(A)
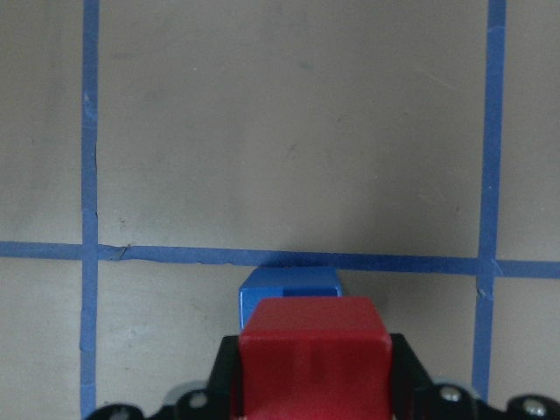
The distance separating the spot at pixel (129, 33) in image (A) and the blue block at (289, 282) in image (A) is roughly 17.7 cm.
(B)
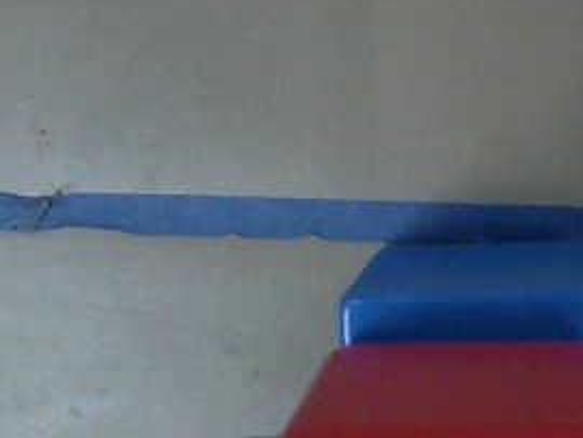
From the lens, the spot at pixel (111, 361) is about 25.3 cm away.
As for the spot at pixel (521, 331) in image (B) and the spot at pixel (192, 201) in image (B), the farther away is the spot at pixel (192, 201) in image (B).
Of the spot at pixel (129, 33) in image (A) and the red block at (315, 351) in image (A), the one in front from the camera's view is the red block at (315, 351) in image (A).
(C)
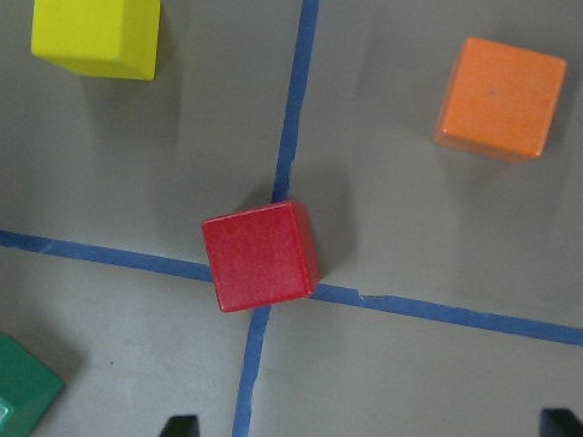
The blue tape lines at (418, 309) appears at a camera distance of 31.7 cm.
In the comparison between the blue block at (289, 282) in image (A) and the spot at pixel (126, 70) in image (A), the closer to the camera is the blue block at (289, 282) in image (A).
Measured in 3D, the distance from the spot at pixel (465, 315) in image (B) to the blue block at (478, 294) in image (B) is 0.5 cm.
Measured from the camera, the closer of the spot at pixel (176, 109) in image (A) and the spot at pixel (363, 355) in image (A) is the spot at pixel (363, 355) in image (A).
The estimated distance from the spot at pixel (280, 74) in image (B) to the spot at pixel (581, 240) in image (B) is 7.9 cm.
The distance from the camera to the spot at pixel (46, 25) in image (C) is 29.3 cm.
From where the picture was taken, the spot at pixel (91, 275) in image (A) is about 25.3 cm away.
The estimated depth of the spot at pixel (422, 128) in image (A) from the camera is 23.5 cm.
